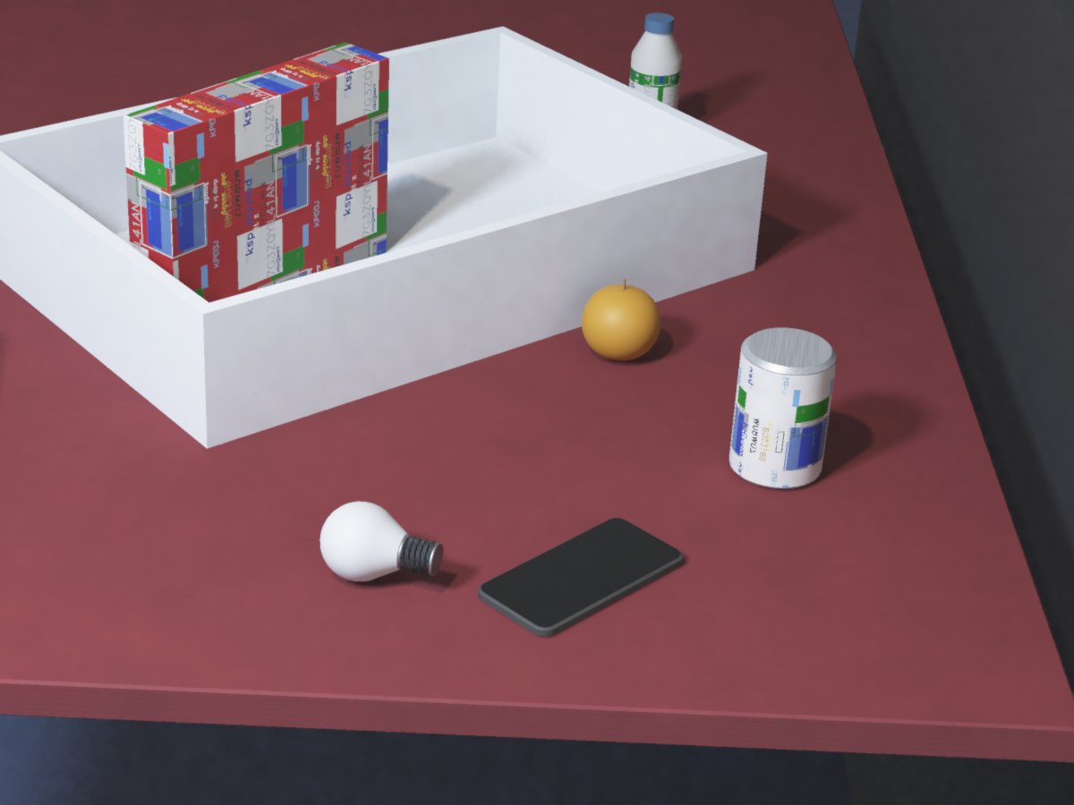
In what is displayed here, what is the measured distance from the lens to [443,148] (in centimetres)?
223.8

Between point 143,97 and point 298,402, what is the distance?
0.726 m

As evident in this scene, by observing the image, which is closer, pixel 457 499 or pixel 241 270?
pixel 457 499

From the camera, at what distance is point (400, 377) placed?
179.4 cm

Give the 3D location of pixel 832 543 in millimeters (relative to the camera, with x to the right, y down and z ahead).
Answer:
(224, 107, 1616)

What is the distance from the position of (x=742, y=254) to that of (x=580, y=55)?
59.3 cm

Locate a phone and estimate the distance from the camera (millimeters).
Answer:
(579, 576), 1545 millimeters

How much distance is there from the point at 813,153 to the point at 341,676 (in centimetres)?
105.4

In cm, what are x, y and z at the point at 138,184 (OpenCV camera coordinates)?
(-33.5, -18.3, 179.1)

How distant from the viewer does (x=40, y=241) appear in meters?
1.838

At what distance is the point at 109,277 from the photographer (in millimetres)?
1748

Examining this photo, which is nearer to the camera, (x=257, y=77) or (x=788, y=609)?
(x=788, y=609)

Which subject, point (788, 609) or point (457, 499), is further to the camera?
point (457, 499)

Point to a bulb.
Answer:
(374,545)

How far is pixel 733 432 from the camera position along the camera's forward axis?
1.688m

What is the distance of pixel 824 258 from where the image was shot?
6.759ft

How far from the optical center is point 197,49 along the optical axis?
8.110 feet

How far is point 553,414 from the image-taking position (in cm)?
176.7

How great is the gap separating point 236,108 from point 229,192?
74 mm
